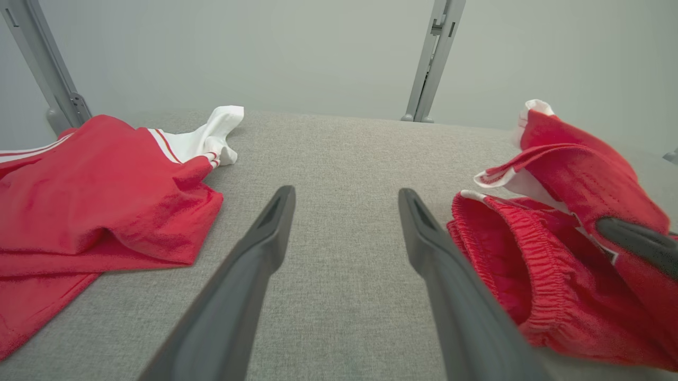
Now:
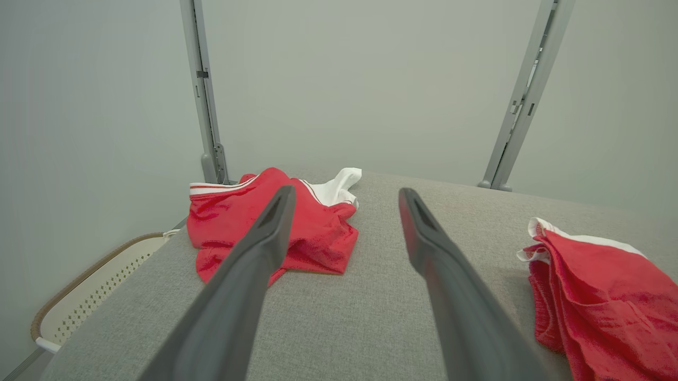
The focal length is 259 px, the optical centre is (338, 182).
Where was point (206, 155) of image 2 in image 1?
[54, 111]
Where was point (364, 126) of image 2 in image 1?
[267, 57]
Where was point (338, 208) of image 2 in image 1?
[184, 166]
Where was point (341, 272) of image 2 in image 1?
[188, 263]
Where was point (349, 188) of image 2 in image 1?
[229, 135]
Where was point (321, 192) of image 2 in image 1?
[184, 144]
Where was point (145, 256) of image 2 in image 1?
out of view
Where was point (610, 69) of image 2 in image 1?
out of view
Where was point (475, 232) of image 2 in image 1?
[386, 174]
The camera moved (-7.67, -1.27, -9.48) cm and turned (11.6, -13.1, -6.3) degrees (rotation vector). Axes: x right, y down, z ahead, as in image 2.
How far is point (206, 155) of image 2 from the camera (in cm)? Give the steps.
Same point in image 1: (54, 111)
Lens distortion: too large to triangulate
Depth by eye ≈ 86.4 cm
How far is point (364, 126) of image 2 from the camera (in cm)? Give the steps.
Same point in image 1: (267, 57)
Lens distortion: small
Corrected for the turn = (267, 57) rotated by (-11.6, 13.1, 6.3) degrees = (341, 116)
Shift in x = 341 - 364 = -23 px
Pixels from centre = 341 - 338 = 3 px
Depth = (focal length × move right - pixels from centre × move ahead) / shift = (259 × (-7.67) - 3 × (-9.48)) / (-23) = (-1986.53 - (-28.44)) / (-23) = -1958.09 / (-23) = 85.1 cm
